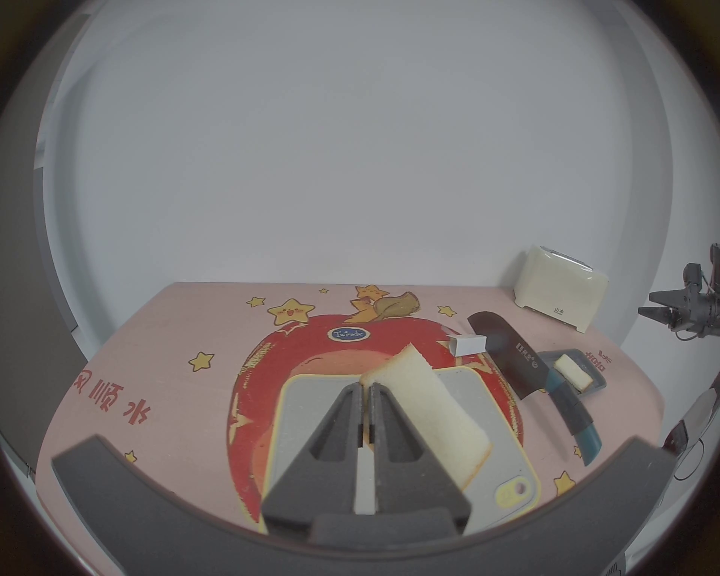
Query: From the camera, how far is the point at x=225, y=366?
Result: about 236 mm
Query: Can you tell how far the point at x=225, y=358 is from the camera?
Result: about 248 mm
